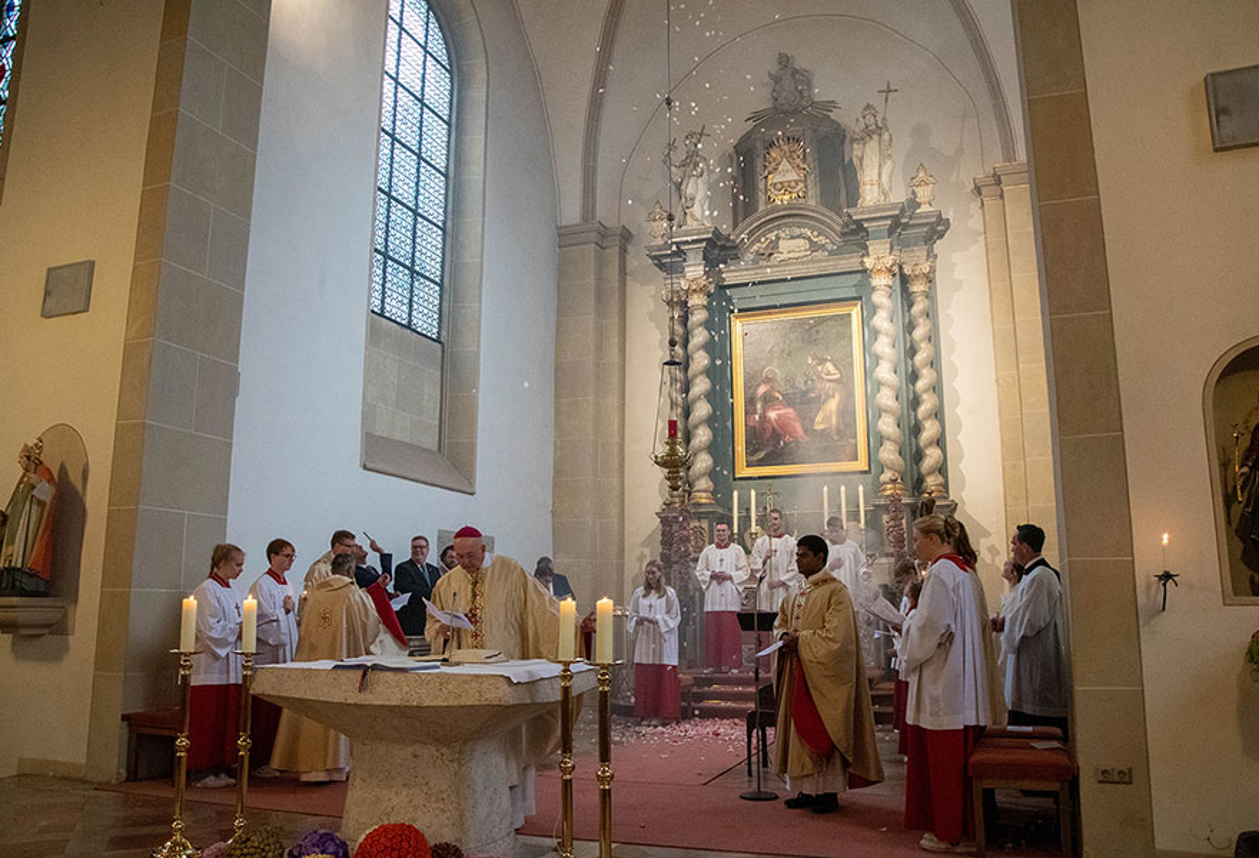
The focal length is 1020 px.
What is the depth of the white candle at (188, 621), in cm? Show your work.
Edges: (190, 595), (186, 653)
Real size ≈ 23.4 cm
Size in pixels = √((190 − 186)² + (653 − 595)²) = 58 px
Depth = focal length × real size ÷ size in pixels = 1020 × 23.4 ÷ 58 = 411.5 cm
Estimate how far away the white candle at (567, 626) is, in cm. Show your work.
Edges: (569, 597), (566, 664)
Real size ≈ 23.2 cm
Size in pixels = √((569 − 566)² + (664 − 597)²) = 67 px
Depth = focal length × real size ÷ size in pixels = 1020 × 23.2 ÷ 67 = 353.2 cm
